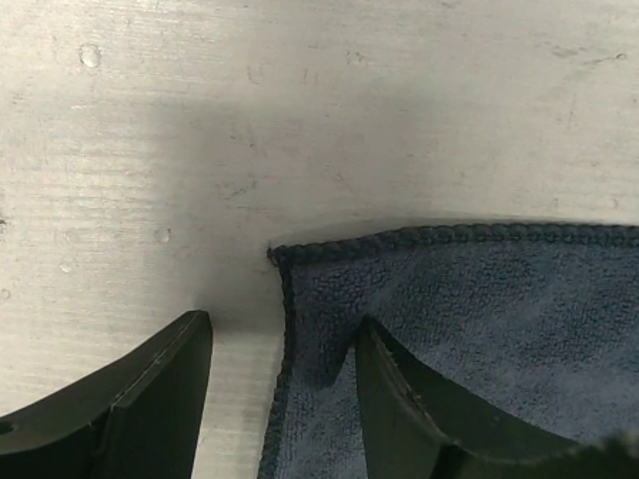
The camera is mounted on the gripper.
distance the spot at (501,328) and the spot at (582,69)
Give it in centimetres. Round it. approx 7 cm
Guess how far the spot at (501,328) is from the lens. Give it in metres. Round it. 0.15 m from the camera.
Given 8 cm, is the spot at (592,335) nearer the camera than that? No
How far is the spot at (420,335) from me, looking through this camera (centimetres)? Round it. I'd estimate 15 cm.
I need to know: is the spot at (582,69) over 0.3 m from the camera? No
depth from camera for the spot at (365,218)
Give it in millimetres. I'd say 139 mm.
